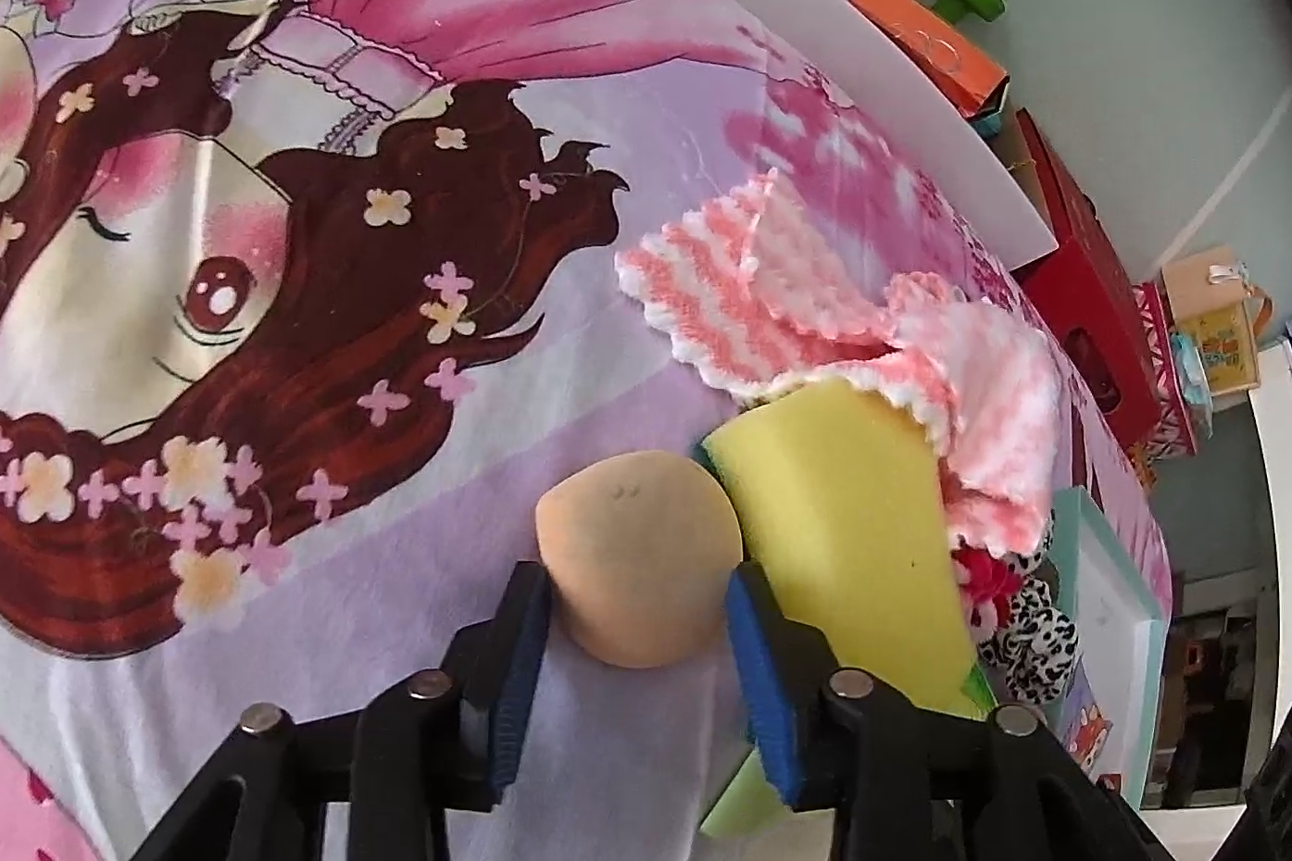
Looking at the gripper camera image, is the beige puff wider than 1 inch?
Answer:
yep
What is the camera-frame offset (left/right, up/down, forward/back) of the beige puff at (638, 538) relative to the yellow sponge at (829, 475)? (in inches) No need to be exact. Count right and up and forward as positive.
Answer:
[-2, 0, 0]
